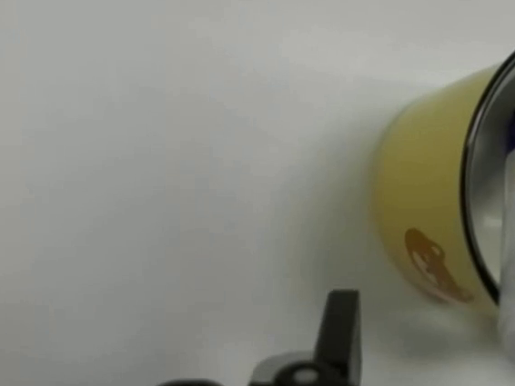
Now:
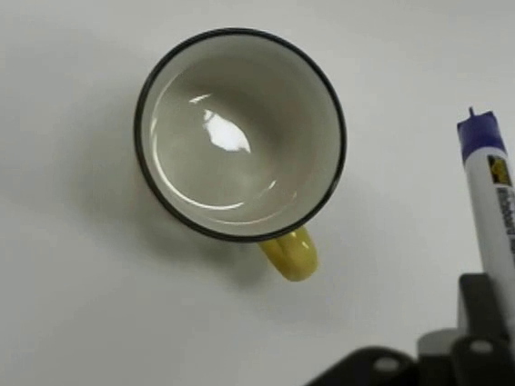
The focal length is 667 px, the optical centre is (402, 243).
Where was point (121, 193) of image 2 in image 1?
[361, 277]
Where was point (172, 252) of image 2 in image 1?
[436, 339]
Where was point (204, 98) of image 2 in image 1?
hidden
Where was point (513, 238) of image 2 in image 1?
moved
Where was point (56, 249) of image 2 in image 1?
hidden
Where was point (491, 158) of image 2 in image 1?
moved
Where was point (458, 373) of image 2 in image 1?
on the gripper
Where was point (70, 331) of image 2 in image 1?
out of view
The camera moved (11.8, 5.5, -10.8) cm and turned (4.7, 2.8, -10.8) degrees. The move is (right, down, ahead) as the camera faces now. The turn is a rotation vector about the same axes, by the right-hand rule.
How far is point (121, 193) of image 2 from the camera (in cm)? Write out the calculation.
Same point in image 1: (361, 277)
Lens distortion: small
Corrected for the turn = (361, 277) rotated by (-4.7, -2.8, 10.8) degrees = (317, 321)
Parallax in x = 317 − 121 = 196 px
Pixels from centre = 317 − 402 = -85 px
Depth = (focal length × move right − pixels from centre × move ahead) ÷ parallax = (667 × 11.8 − (-85) × (-10.8)) ÷ 196 = (7870.6 − 918) ÷ 196 = 6952.6 ÷ 196 = 35.5 cm
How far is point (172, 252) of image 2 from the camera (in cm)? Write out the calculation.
Same point in image 1: (436, 339)
Lens distortion: small
Corrected for the turn = (436, 339) rotated by (-4.7, -2.8, 10.8) degrees = (380, 397)
Parallax in x = 380 − 172 = 208 px
Pixels from centre = 380 − 402 = -22 px
Depth = (focal length × move right − pixels from centre × move ahead) ÷ parallax = (667 × 11.8 − (-22) × (-10.8)) ÷ 208 = (7870.6 − 237.6) ÷ 208 = 7633 ÷ 208 = 36.7 cm
